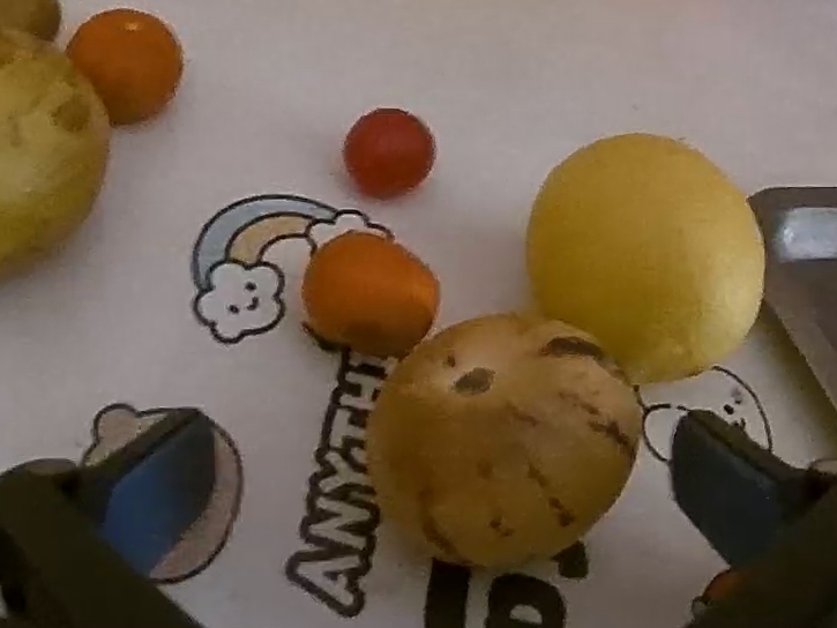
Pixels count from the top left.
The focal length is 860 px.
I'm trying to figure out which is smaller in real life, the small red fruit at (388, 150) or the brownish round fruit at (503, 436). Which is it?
small red fruit
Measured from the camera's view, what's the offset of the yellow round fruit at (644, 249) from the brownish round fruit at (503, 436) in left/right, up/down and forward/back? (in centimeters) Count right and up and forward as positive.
3.3, 2.9, 4.2
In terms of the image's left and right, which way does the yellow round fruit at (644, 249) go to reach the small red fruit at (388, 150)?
left
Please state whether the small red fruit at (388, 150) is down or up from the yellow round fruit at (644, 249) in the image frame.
up
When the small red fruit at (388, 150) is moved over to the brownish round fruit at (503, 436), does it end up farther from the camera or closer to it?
closer
